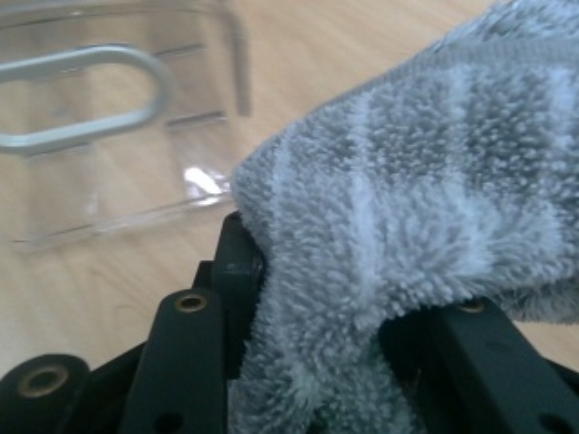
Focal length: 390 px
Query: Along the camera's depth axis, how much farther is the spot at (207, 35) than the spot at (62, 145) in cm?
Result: 5.7 centimeters
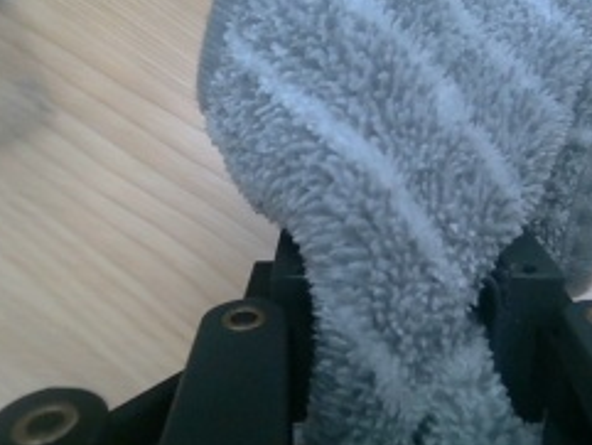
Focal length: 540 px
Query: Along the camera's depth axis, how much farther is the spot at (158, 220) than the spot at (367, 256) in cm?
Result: 11.8 centimeters
